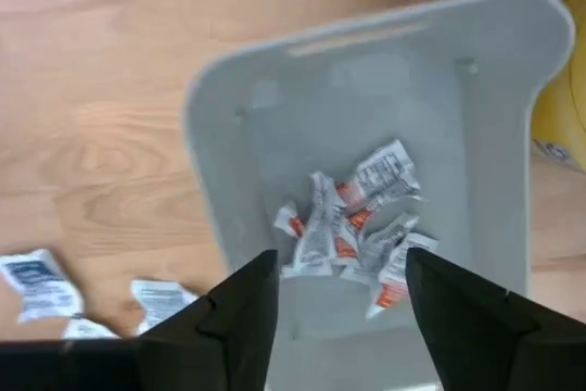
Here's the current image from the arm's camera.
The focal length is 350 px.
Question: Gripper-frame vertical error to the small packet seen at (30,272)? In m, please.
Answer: The up/down move of the end effector in its own frame that lines it up with the small packet seen at (30,272) is 0.066 metres down.

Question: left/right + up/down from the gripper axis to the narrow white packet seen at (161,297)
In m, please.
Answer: To center the narrow white packet seen at (161,297) on the tool axis, the gripper moves 0.108 metres left and 0.085 metres down.

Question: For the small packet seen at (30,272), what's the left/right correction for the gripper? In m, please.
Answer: 0.190 metres left to line up with the small packet seen at (30,272).

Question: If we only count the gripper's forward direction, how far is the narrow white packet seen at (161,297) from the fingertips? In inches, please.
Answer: 3.9 inches along the approach axis.

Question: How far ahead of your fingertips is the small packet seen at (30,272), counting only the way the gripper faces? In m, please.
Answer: Roughly 0.098 metres ahead of the tips.

